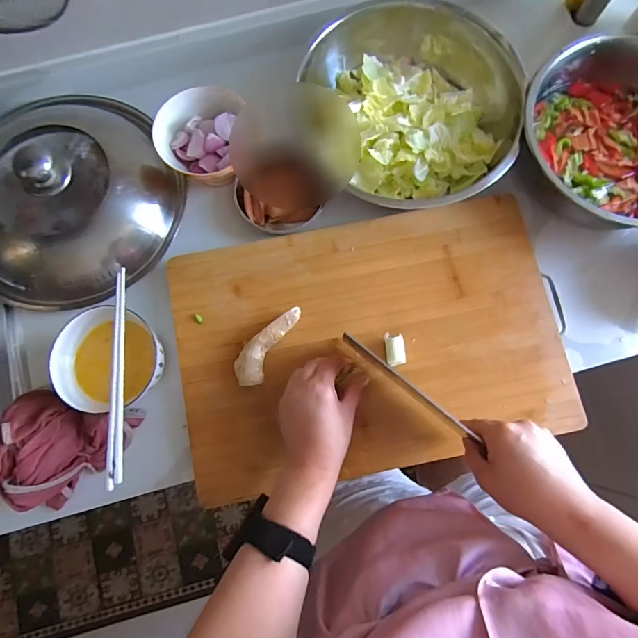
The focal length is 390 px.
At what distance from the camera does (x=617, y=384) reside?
110.1cm

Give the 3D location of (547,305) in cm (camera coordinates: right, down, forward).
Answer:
(29.8, -1.8, 51.3)

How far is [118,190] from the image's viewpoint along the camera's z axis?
0.51m

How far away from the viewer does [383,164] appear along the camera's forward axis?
1.664 ft

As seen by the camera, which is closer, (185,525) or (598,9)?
(598,9)

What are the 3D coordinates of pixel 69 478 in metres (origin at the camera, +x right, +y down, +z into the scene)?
(-0.300, 0.192, 0.471)

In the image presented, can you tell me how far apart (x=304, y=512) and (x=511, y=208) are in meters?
0.46

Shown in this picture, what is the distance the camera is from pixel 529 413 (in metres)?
0.48

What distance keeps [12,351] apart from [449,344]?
1.886 feet

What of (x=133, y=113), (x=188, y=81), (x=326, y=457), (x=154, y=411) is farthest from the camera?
(x=188, y=81)

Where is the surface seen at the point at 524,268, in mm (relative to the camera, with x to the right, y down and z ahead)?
(270, -66, 518)

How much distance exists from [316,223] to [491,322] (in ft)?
0.87

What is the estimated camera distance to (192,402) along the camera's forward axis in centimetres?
48.4

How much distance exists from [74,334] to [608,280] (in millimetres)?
700

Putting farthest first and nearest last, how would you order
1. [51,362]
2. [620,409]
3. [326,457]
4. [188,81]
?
1. [620,409]
2. [188,81]
3. [51,362]
4. [326,457]

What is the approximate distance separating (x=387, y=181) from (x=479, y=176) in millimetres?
119

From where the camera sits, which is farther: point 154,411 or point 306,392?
point 154,411

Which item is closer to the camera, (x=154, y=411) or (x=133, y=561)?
(x=154, y=411)

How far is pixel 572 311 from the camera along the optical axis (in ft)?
1.74

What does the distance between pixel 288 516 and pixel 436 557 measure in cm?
13.5

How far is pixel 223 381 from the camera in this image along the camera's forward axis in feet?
1.60

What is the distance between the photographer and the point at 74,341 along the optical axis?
47.6cm

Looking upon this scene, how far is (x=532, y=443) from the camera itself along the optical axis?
1.172 ft
